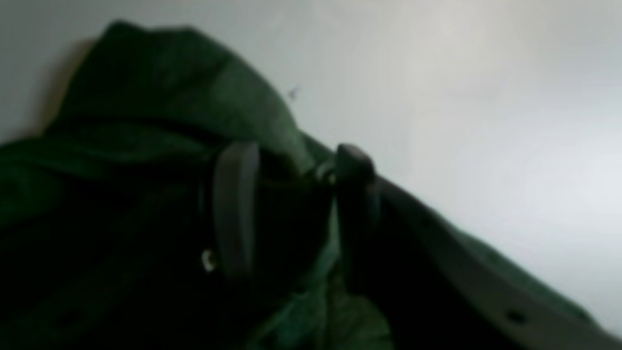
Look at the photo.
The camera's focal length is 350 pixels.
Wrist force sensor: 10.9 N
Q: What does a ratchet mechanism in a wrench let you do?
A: It lets you keep turning a fastener in one direction without taking the wrench off to reset it.
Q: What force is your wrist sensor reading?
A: My wrist force sensor reads 10.9 N.
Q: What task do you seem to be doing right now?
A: Handling or folding fabric
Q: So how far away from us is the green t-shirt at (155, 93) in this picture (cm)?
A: roughly 13.0cm
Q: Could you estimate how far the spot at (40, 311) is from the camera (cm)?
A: roughly 5.3cm
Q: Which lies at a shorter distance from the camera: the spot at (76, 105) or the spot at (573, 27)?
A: the spot at (76, 105)
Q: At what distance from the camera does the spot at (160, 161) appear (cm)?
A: roughly 12.5cm
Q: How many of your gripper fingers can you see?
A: I can see two gripper fingers.
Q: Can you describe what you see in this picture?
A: A blurry close-up shows two dark gripper fingers over a crumpled dark green cloth lying on a pale, plain surface.
